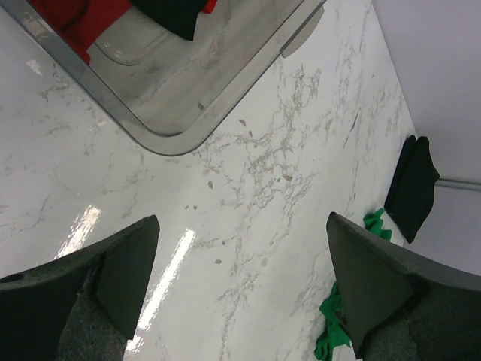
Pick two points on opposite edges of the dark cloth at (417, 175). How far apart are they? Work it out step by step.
Physical span: about 25.4 cm
Edge pixels: (400, 230), (428, 141)
Span in the image = sqrt((428 - 400)^2 + (230 - 141)^2) = 93 px
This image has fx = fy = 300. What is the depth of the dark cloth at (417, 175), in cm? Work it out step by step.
Distance from the camera = focal length * physical span / span in the image = 300 * 25.4 / 93 = 81.9 cm
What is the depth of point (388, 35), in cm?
61.4
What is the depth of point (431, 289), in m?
0.066
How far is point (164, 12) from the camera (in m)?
0.282
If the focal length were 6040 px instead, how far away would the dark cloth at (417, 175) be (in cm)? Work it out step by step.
Distance from the camera = focal length * physical span / span in the image = 6040 * 25.4 / 93 = 1649.6 cm
